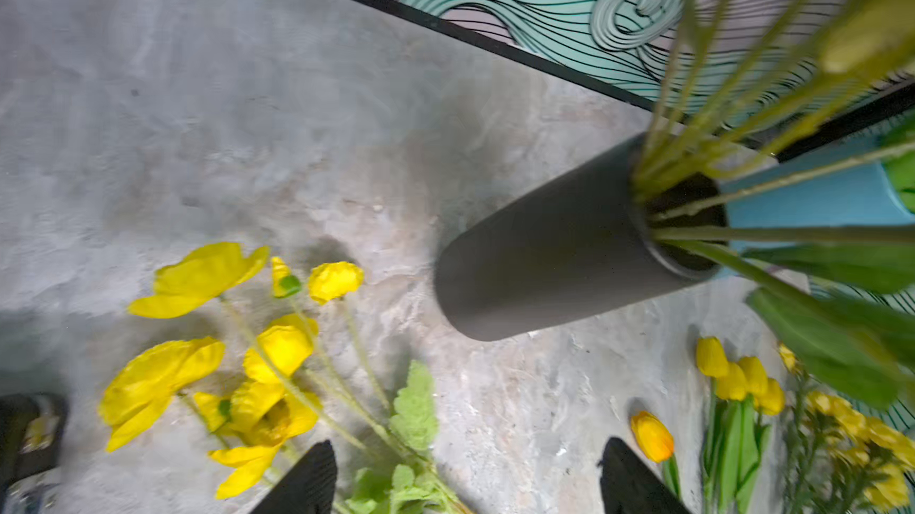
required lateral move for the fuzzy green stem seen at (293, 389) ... left
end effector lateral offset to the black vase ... 4.8 centimeters to the right
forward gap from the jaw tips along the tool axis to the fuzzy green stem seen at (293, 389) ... 11.5 centimeters
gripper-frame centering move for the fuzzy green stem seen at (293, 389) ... 12.0 centimeters to the left, 10.2 centimeters down
